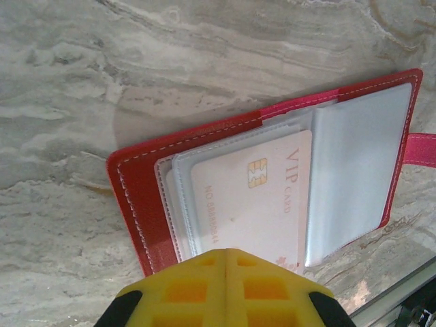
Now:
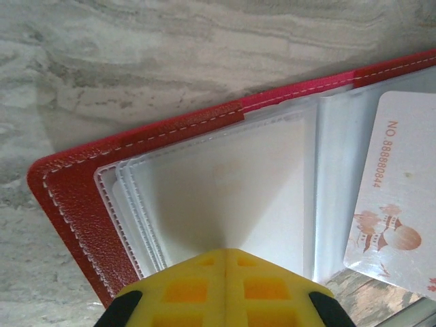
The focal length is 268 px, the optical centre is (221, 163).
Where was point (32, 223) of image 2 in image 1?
[69, 199]
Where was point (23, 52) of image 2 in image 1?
[87, 55]
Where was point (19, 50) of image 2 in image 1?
[84, 53]
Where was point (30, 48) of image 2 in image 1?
[93, 52]
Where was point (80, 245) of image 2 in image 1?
moved
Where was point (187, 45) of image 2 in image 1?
[208, 58]
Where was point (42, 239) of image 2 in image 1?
[75, 214]
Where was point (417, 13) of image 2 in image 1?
[374, 47]
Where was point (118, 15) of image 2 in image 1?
[161, 32]
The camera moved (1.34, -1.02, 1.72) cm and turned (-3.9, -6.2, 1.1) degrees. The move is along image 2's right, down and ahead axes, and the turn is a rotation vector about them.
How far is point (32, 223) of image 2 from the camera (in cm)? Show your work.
Same point in image 1: (69, 199)
Lens distortion: small
With the camera's turn undone = (69, 199) rotated by (3.9, 6.2, -1.1) degrees = (107, 182)
Shift in x = 107 - 32 = 75 px
Pixels from centre = 107 - 221 = -114 px
Depth = (focal length * move right - pixels from centre * move ahead) / shift = (268 * 1.34 - (-114) * 1.72) / 75 = (359.12 - (-196.08)) / 75 = 555.2 / 75 = 7.4 cm
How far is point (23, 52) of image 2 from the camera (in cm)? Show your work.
Same point in image 1: (87, 55)
Lens distortion: small
With the camera's turn undone = (87, 55) rotated by (3.9, 6.2, -1.1) degrees = (116, 41)
Shift in x = 116 - 23 = 93 px
Pixels from centre = 116 - 221 = -105 px
Depth = (focal length * move right - pixels from centre * move ahead) / shift = (268 * 1.34 - (-105) * 1.72) / 93 = (359.12 - (-180.6)) / 93 = 539.72 / 93 = 5.8 cm
